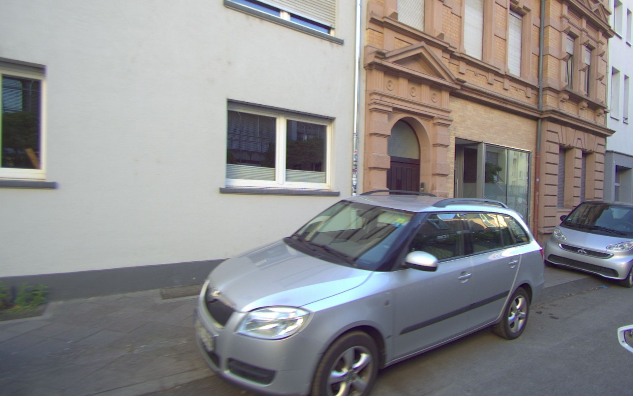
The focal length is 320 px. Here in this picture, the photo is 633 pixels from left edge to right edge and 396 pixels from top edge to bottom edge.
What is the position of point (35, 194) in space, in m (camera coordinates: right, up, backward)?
(-3.53, 0.07, -4.03)

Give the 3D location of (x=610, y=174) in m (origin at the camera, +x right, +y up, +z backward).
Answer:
(11.97, 1.01, -13.31)

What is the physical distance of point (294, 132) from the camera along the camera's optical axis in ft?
31.5

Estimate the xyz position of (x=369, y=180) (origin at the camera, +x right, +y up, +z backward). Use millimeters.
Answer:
(1052, 402, -6732)

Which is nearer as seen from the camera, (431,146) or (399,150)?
(431,146)

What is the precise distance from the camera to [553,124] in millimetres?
10726

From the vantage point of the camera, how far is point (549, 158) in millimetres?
10623

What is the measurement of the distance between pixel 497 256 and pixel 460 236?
24.8 inches

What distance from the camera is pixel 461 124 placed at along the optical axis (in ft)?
27.9

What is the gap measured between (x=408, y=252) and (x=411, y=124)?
426cm

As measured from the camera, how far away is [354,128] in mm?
6381

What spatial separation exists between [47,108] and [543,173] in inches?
488

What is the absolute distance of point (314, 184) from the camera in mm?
6417

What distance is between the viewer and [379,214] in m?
3.15

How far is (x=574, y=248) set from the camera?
6686mm

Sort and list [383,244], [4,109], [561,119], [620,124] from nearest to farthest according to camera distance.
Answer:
[383,244] < [4,109] < [561,119] < [620,124]

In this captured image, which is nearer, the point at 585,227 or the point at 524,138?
the point at 585,227

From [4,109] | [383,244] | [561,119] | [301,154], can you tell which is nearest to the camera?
[383,244]

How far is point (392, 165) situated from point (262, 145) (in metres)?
5.58

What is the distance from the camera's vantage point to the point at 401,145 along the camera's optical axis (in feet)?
27.6

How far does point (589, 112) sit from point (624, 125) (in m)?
4.62

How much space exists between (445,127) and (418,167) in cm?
120

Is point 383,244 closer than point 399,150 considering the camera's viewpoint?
Yes
